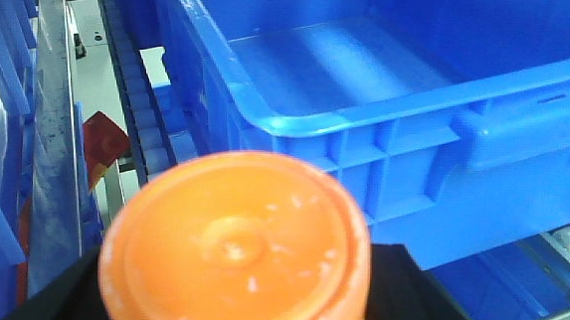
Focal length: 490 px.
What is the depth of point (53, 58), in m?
0.605
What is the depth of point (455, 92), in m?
0.235
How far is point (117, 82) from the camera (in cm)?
61.4
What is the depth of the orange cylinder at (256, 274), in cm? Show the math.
Actual size ≈ 4.7 cm
Edge pixels: (98, 274), (370, 274)
Size in the image = 370 − 98 = 272 px
Distance = focal length × actual size ÷ size in the image = 490 × 4.7 ÷ 272 = 8.5 cm
